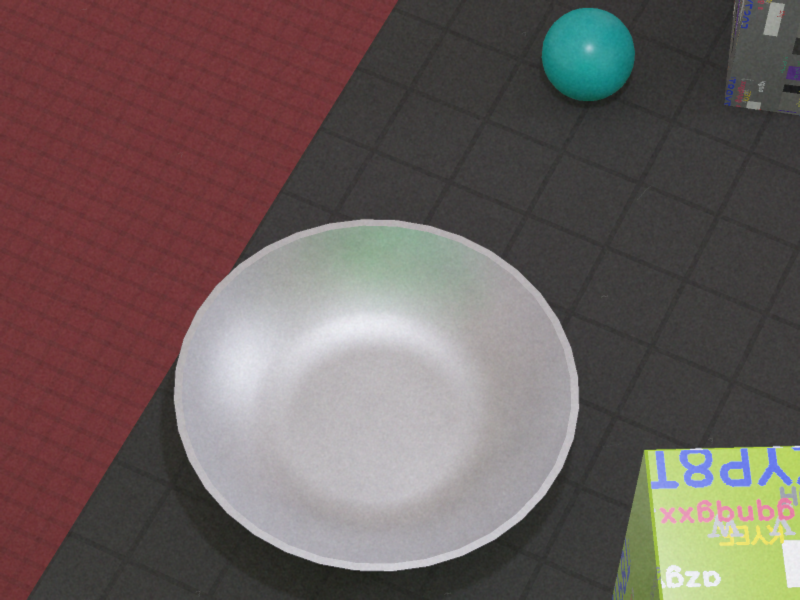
Query: camera to the ball at pixel (588, 54) distance pls
Result: 1139 mm
Query: Depth comparison between point (169, 337) and the bowl at pixel (376, 395): which is farther?
Result: point (169, 337)
Query: Could you work out the distance between the bowl at pixel (376, 395) and the ball at pixel (588, 54)?
Result: 176 mm
Query: Tell me the distance between the camera and point (779, 479).
Result: 727 mm
Query: Checking: how far is point (644, 311) from my camera right now?
Result: 1115 mm
Query: Looking at this photo, is point (155, 370) farther from the camera than point (305, 190)? Reply YES or NO.
Result: YES
